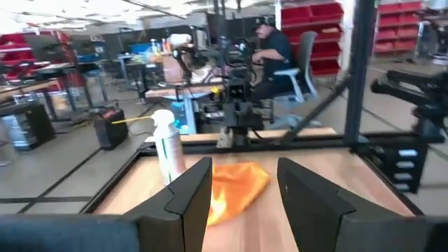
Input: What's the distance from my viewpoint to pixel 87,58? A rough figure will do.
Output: 426 cm
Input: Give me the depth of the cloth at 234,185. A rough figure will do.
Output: 58 cm
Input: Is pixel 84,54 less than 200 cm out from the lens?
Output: no
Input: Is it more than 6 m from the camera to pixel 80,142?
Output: no
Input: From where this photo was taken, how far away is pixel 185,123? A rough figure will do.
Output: 264 cm
